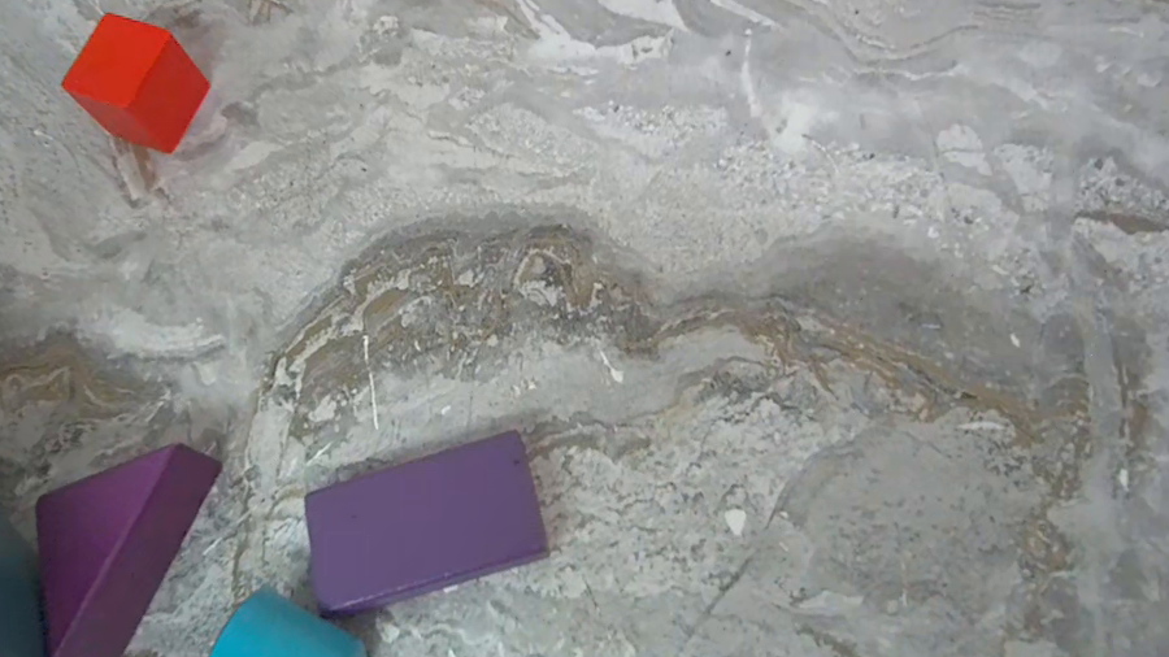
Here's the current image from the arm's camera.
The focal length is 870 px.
camera-to-purple slab at <430, 523> distance:
226 millimeters
camera-to-red cube at <135, 81> distance:
288 millimeters
length estimate for the purple slab at <430, 523>:
61 millimeters
